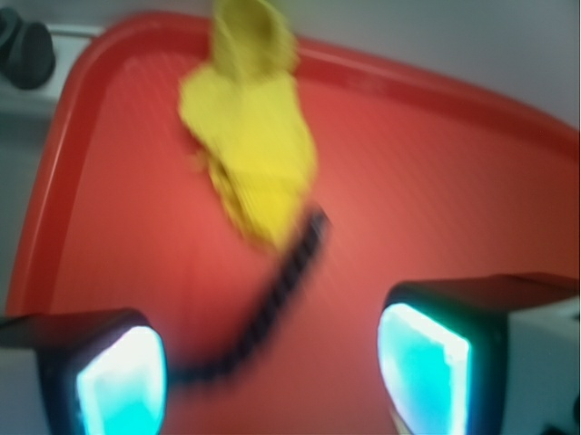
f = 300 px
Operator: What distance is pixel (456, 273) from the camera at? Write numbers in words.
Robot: One hundred ninety-nine millimetres
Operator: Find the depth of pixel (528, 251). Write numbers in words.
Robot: Two hundred seven millimetres
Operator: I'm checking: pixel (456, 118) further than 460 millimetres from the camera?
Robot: No
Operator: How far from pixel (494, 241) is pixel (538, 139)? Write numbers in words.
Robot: Ninety-three millimetres
